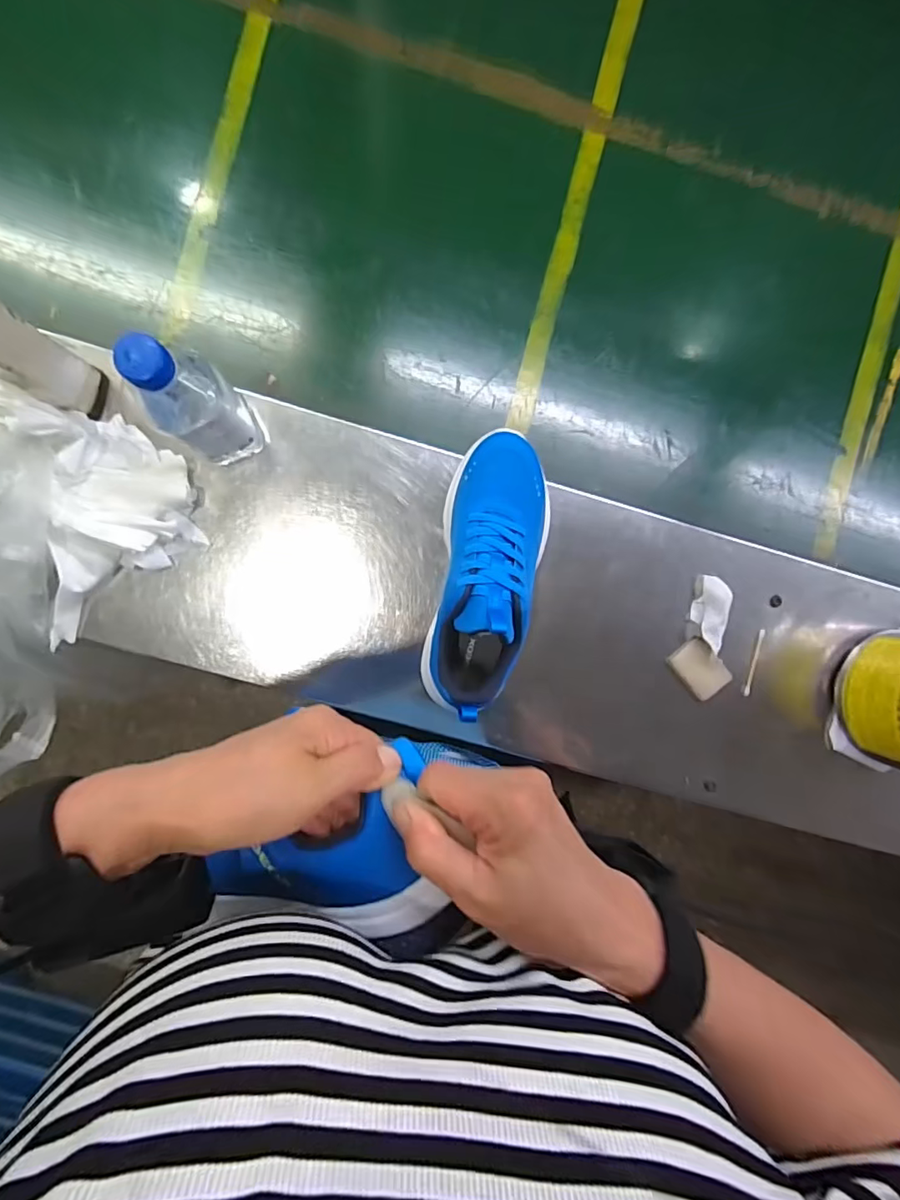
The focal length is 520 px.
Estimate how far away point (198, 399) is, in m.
0.383
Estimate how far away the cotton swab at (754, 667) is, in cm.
53.7
